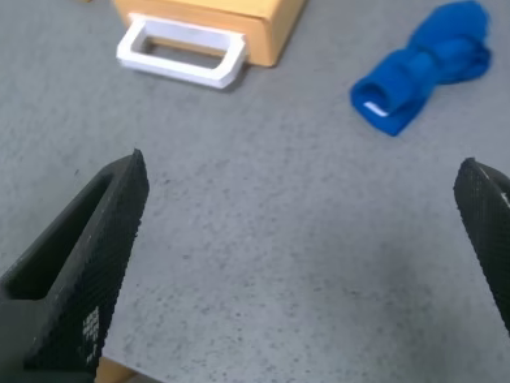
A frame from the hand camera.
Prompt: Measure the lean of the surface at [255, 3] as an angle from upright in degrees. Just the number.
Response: 79

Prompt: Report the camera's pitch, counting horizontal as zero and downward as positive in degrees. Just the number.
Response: 63

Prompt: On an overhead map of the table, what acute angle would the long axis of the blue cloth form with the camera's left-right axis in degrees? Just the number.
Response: 33

